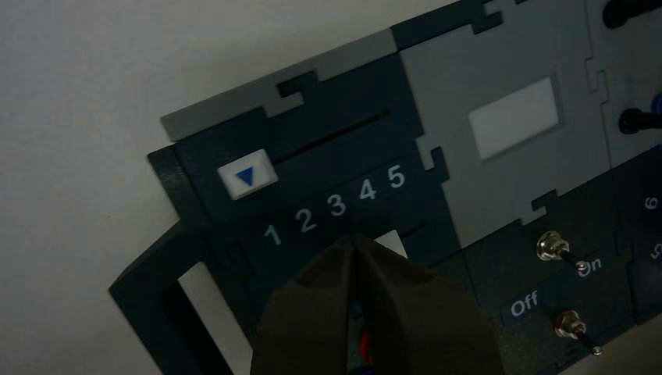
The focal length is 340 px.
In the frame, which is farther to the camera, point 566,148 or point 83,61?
point 566,148

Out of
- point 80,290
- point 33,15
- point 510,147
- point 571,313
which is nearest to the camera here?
point 33,15

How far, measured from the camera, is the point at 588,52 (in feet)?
0.550

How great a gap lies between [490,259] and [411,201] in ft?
0.189

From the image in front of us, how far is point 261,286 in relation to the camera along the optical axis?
5.73 inches

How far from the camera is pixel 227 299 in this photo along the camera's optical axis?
14.3 cm

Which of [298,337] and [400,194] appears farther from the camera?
[400,194]

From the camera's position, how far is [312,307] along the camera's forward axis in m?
0.078

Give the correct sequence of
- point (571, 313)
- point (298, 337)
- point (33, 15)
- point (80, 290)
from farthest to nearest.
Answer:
point (571, 313), point (80, 290), point (33, 15), point (298, 337)

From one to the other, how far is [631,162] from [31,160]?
28.9cm

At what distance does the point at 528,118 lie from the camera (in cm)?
16.6

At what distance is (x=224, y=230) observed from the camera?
0.450ft

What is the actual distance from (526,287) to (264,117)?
16.4 centimetres

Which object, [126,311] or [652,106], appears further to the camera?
[652,106]

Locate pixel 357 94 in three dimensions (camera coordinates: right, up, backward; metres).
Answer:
(0.012, 0.039, -0.142)

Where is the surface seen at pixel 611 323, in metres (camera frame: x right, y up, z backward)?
(0.174, -0.083, -0.206)

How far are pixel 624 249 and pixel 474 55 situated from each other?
0.152 metres

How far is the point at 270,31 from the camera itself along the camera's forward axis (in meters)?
0.137

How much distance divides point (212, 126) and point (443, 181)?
0.105 m

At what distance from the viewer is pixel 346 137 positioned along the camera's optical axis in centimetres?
14.4

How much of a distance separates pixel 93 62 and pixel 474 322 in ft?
0.501

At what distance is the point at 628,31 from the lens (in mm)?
171

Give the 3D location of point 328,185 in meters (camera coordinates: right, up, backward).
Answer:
(-0.001, 0.001, -0.145)
